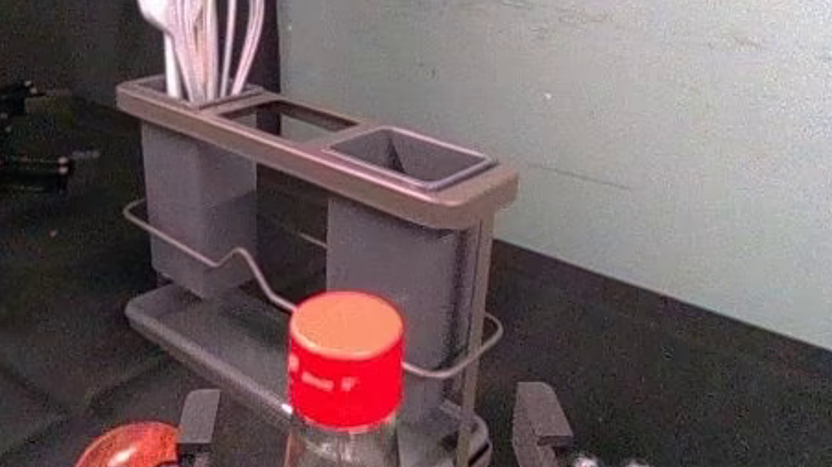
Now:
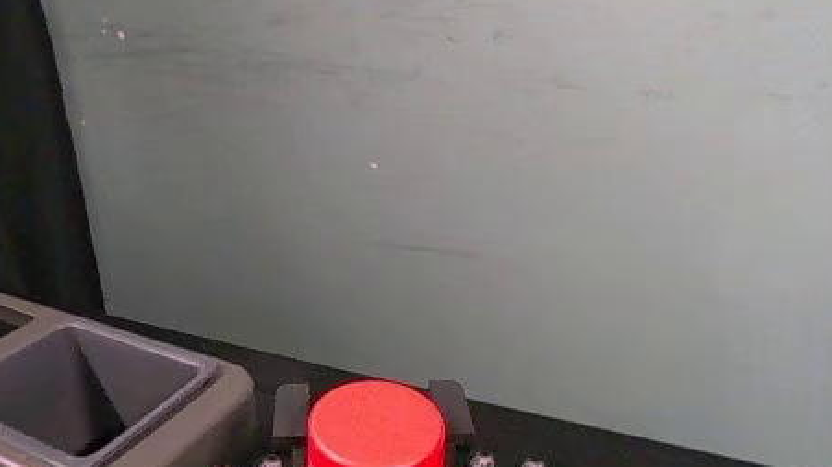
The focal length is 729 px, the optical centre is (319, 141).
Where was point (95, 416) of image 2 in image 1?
hidden
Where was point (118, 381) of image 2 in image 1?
[418, 167]
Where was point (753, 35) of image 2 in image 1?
out of view
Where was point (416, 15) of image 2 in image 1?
out of view
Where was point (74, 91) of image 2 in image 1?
out of view
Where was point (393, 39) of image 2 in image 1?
out of view
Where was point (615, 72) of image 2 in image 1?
[798, 37]
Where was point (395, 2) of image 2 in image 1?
out of view
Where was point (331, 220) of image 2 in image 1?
[500, 140]
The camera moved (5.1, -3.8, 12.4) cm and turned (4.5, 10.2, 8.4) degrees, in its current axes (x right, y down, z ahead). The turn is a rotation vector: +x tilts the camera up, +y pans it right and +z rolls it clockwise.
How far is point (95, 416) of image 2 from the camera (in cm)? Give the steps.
Match in image 1: hidden, so can't triangulate
Depth ≈ 23.8 cm
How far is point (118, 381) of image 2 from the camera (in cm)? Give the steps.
Match in image 1: (418, 167)
Lens distortion: small
Corrected for the turn = (418, 167) rotated by (-4.5, -10.2, -8.4) degrees = (295, 219)
Disparity in x = 295 − 118 = 177 px
Pixels from centre = 295 − 319 = -24 px
Depth = (focal length × move right − pixels from centre × move ahead) ÷ disparity = (729 × 5.1 − (-24) × 12.4) ÷ 177 = (3717.9 − (-297.6)) ÷ 177 = 4015.5 ÷ 177 = 22.7 cm
